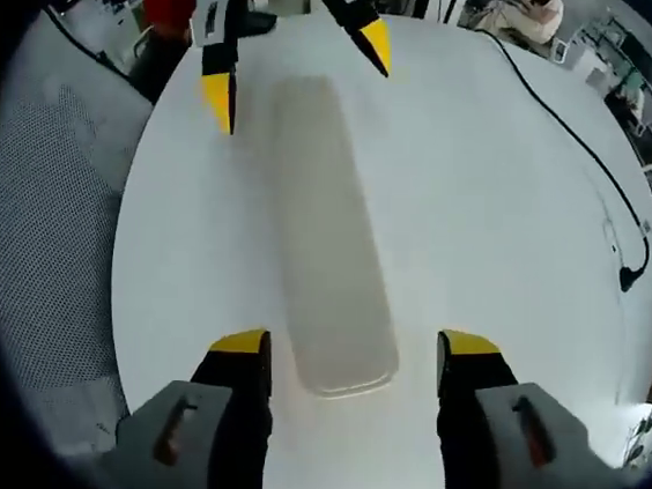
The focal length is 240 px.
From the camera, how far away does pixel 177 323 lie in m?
0.152

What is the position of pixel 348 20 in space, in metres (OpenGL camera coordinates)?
(0.012, 0.164, -0.122)

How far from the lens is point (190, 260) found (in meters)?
0.166

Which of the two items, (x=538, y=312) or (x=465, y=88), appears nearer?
(x=538, y=312)

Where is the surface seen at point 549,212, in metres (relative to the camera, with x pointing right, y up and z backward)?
(0.227, 0.028, -0.170)

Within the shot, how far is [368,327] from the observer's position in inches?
5.91

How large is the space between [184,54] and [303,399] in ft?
1.588

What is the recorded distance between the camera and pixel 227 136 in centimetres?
19.7

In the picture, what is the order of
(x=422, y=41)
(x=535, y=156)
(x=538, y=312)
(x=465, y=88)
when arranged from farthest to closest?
(x=422, y=41) → (x=465, y=88) → (x=535, y=156) → (x=538, y=312)

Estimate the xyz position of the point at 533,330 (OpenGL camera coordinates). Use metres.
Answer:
(0.170, -0.077, -0.140)

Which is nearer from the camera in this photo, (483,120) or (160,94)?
(483,120)

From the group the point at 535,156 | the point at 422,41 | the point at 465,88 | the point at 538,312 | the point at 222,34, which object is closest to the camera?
the point at 222,34

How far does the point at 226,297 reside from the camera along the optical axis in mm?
158

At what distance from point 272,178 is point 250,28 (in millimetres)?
291

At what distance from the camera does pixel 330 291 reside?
0.157 metres

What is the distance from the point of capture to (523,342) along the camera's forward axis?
13.8 centimetres

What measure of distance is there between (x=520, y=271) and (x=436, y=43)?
0.354m

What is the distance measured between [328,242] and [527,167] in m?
0.227

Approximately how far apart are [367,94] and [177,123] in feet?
0.683

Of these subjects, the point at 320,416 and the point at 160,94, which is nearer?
the point at 320,416

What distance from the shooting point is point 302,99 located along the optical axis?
0.209 meters

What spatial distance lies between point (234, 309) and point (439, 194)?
0.176m

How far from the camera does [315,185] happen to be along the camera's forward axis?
0.180 m
